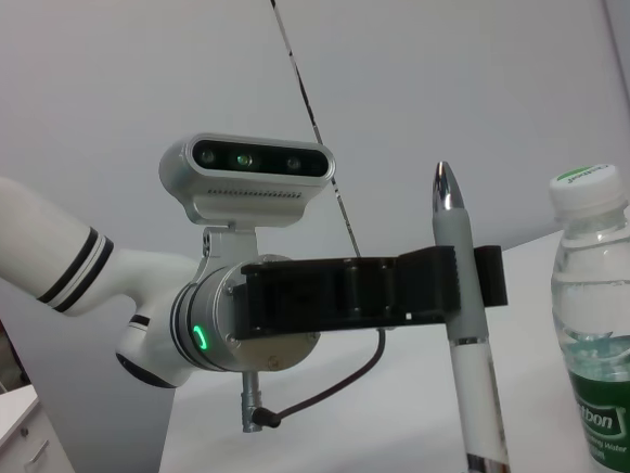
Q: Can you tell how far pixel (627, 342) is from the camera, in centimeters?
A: 30.7 centimeters or so.
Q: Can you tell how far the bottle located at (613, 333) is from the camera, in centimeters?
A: 30.9 centimeters or so.
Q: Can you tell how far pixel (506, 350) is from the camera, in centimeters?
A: 54.5 centimeters or so.
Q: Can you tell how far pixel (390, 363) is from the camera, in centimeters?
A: 59.0 centimeters or so.
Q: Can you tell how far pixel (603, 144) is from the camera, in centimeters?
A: 77.7 centimeters or so.
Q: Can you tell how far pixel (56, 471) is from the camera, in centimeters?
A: 118.3 centimeters or so.
